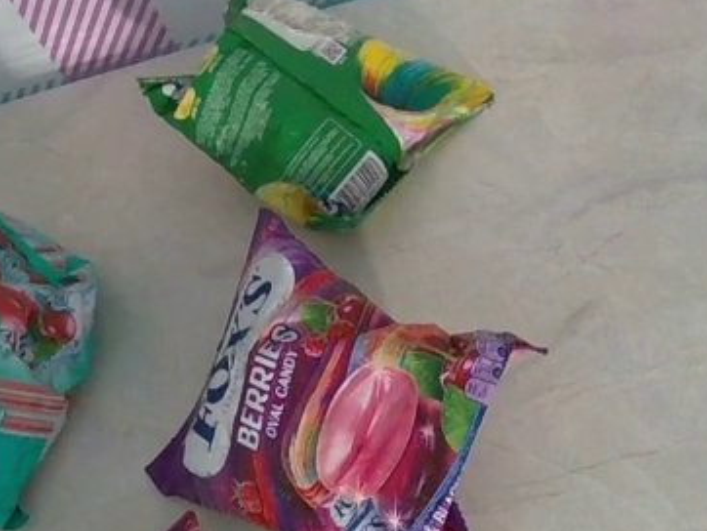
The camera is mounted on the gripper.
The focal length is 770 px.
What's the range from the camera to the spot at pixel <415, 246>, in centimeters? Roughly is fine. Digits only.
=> 38
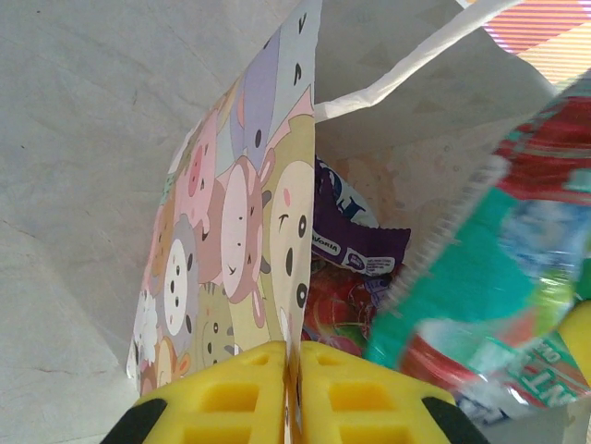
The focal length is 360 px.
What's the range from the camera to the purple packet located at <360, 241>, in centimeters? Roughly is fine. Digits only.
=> 20
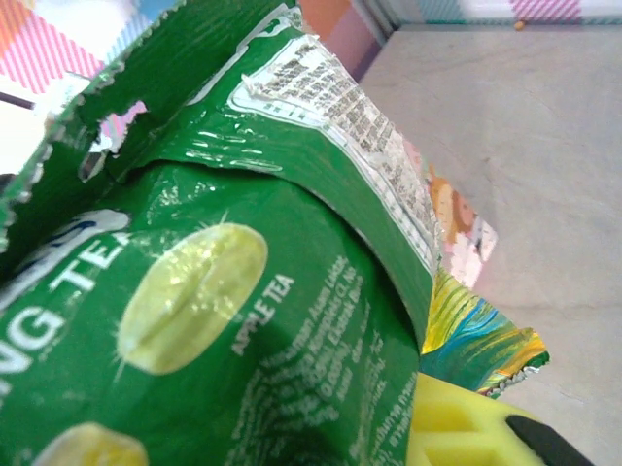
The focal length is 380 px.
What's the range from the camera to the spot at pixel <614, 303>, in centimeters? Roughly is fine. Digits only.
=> 33
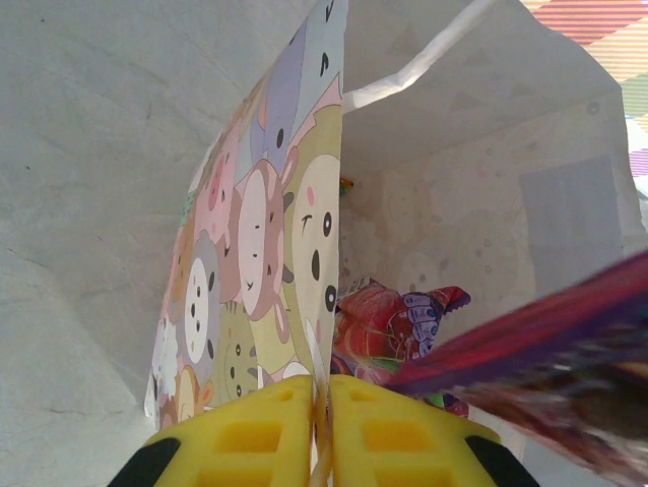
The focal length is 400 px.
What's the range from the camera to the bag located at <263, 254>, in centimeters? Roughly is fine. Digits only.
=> 12
